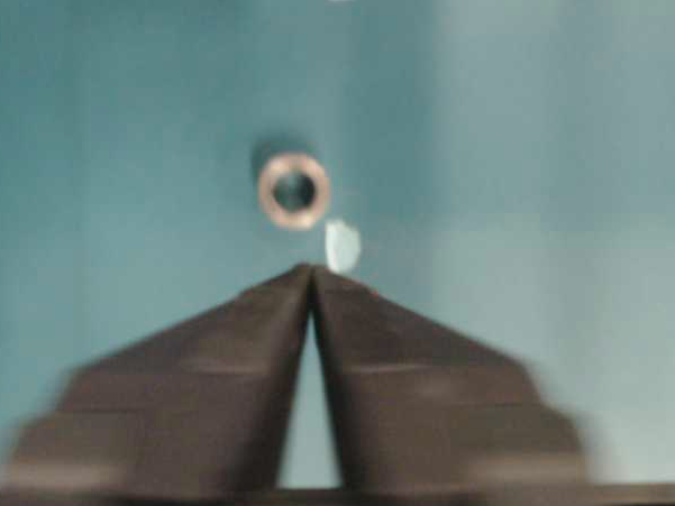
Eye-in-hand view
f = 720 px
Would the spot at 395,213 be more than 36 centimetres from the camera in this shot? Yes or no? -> no
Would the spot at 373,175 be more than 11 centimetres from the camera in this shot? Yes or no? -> yes
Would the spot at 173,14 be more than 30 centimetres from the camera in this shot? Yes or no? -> no
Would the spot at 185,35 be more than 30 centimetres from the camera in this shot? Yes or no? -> no
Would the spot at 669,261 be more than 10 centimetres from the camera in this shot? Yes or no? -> yes
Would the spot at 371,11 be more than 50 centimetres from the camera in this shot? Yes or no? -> no
